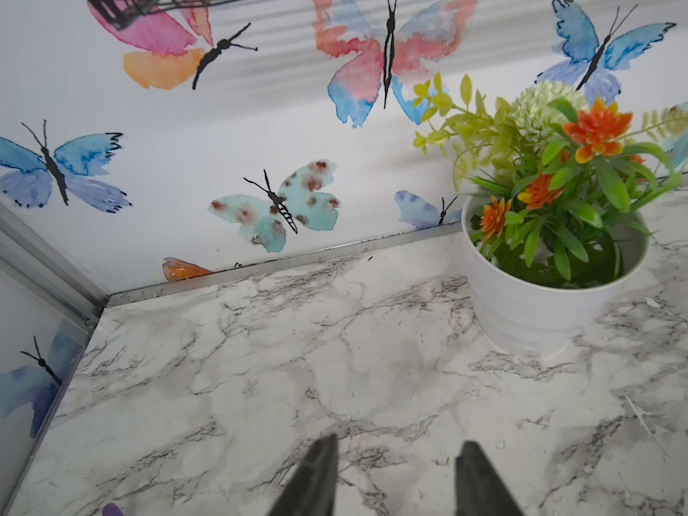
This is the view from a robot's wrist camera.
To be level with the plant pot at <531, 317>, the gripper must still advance 13 centimeters.
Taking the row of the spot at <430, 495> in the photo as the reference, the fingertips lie above it.
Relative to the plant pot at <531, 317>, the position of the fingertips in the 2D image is lower.
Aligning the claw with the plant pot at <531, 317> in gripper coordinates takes 10 centimeters to the right and 5 centimeters down.
